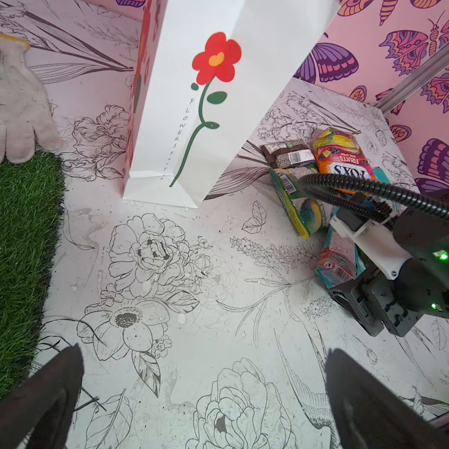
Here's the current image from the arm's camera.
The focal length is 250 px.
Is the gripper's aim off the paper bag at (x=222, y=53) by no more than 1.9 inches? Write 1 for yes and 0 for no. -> 0
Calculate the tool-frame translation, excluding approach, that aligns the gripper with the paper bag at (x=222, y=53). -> right: 0.7 inches, up: 4.2 inches
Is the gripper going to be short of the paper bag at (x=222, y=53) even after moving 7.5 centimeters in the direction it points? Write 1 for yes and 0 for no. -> 1
